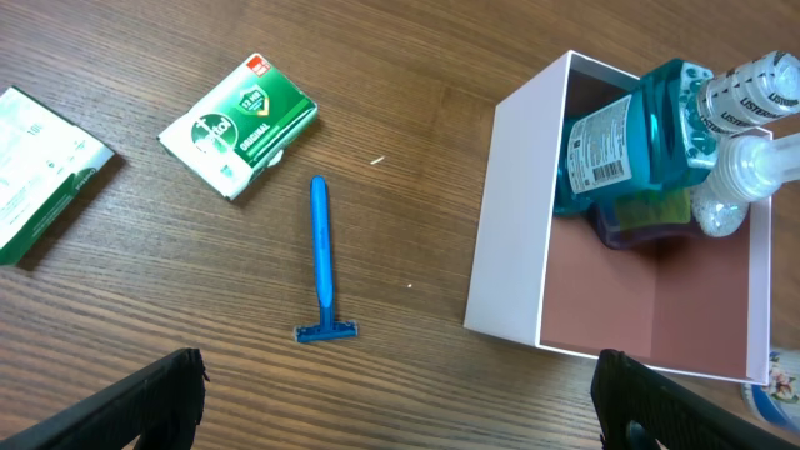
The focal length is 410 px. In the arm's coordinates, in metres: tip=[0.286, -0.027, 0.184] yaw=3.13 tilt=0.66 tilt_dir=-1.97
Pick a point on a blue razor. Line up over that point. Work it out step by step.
Blue razor: pixel (331, 330)
Going straight down, the gripper lands at: (317, 313)
Offset right in the picture ~ 0.009 m
Offset up in the picture ~ -0.010 m
Picture right, in the arm's axes = (cos(yaw), sin(yaw)) = (cos(3.13), sin(3.13)) = (-1.000, 0.012)
Picture up, in the arm's axes = (-sin(yaw), cos(yaw)) = (-0.012, -1.000)
Move = offset right * picture right + offset up * picture up = 0.009 * (-1.000, 0.012) + (-0.010) * (-0.012, -1.000) = (-0.009, 0.010) m
Goal = tip + move = (0.286, -0.027) + (-0.009, 0.010) = (0.277, -0.017) m
Length of the move = sqrt((-0.009)**2 + 0.010**2) = 0.013 m
Lined up to begin with (within 0.02 m)? 0.013 < 0.02, so yes
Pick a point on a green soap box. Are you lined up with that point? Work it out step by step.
Green soap box: pixel (229, 138)
Going straight down, the gripper lands at: (317, 313)
Offset right in the picture ~ -0.062 m
Offset up in the picture ~ 0.111 m
Picture right, in the arm's axes = (cos(yaw), sin(yaw)) = (cos(3.13), sin(3.13)) = (-1.000, 0.012)
Picture up, in the arm's axes = (-sin(yaw), cos(yaw)) = (-0.012, -1.000)
Move = offset right * picture right + offset up * picture up = -0.062 * (-1.000, 0.012) + 0.111 * (-0.012, -1.000) = (0.061, -0.112) m
Goal = tip + move = (0.286, -0.027) + (0.061, -0.112) = (0.347, -0.139) m
Length of the move = sqrt(0.061**2 + (-0.112)**2) = 0.128 m
Lined up (within 0.02 m)? 0.128 >= 0.02, so no
